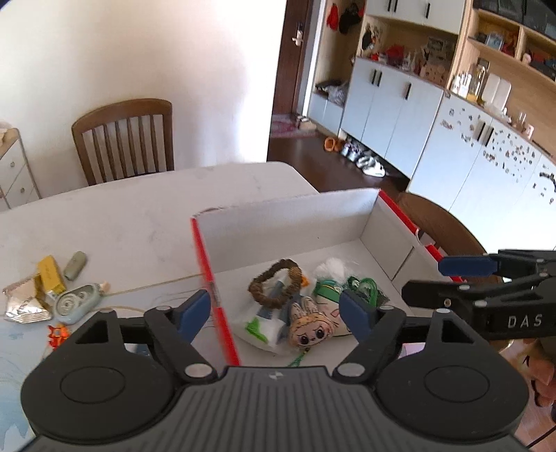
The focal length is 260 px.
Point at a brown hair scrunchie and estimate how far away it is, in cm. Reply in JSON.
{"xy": [294, 272], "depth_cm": 29.6}
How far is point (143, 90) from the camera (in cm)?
90.6
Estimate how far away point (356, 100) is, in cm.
216.9
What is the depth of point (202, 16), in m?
0.78
